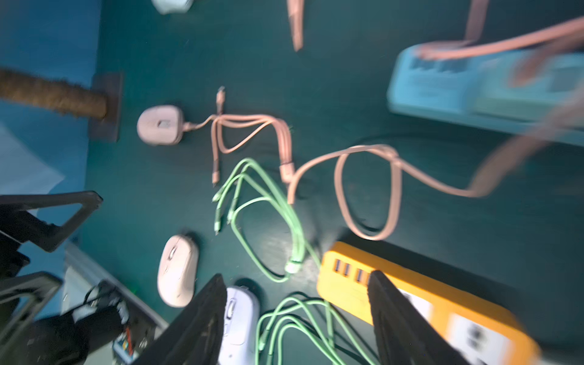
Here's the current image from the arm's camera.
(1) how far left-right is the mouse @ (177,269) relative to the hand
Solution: Left by 0.181 m.
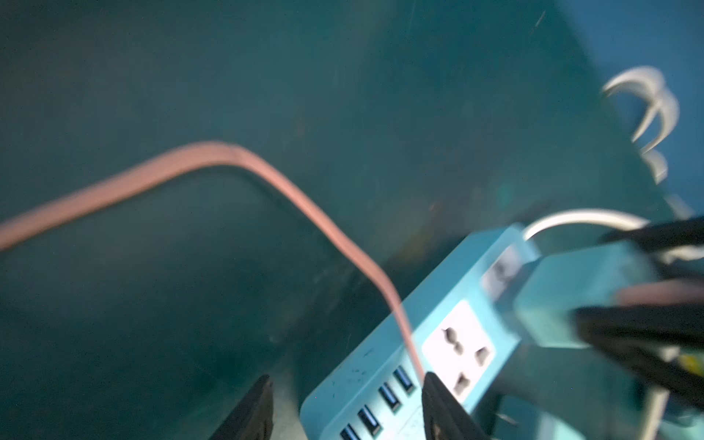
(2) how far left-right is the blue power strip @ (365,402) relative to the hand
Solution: Right by 0.008 m.
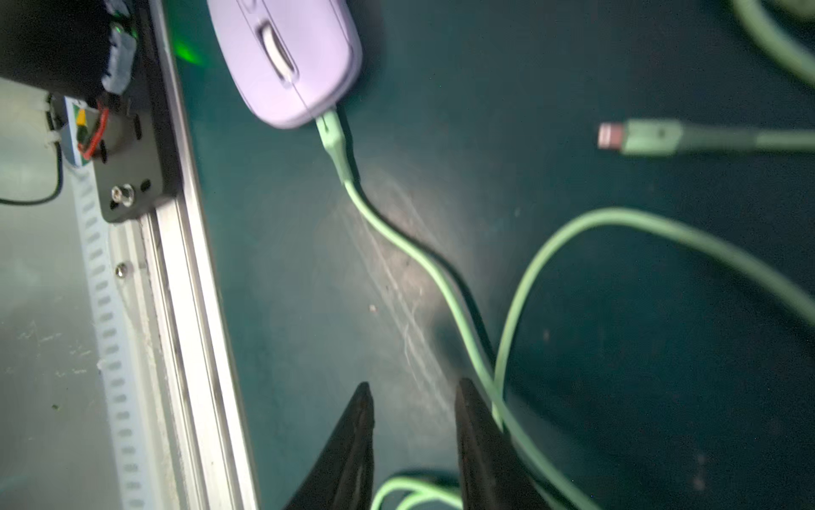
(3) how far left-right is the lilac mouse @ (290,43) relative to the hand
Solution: Left by 0.051 m.
